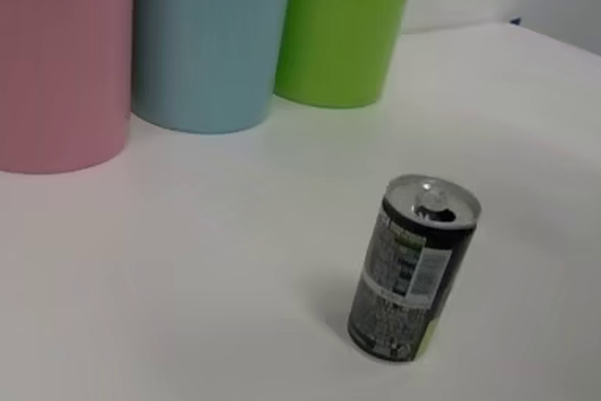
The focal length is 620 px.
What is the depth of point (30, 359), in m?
0.353
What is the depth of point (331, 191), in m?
0.542
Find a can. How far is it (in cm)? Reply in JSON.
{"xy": [419, 238], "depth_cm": 32.2}
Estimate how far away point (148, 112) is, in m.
0.602
